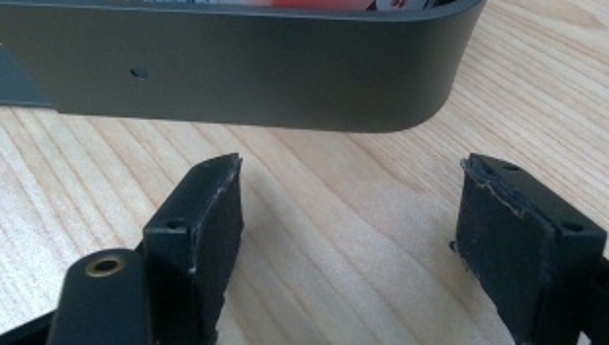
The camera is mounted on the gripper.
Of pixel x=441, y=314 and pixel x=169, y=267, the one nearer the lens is pixel x=169, y=267.
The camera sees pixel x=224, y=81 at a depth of 4.3 inches.
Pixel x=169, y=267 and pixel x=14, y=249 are 2.7 inches apart.
